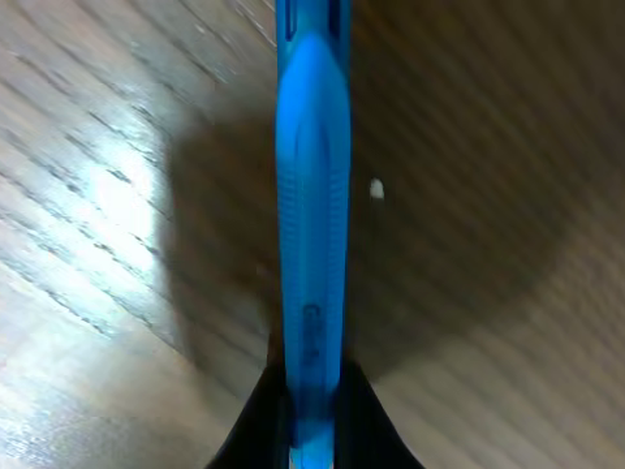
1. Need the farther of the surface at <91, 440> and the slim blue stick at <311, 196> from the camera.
the surface at <91, 440>
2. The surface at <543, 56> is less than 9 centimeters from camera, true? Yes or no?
yes
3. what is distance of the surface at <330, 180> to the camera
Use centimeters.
6.5 centimeters
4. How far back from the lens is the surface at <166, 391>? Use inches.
3.7 inches
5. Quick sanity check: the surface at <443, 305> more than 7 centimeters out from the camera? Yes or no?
yes
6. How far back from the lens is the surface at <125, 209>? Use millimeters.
76 millimeters
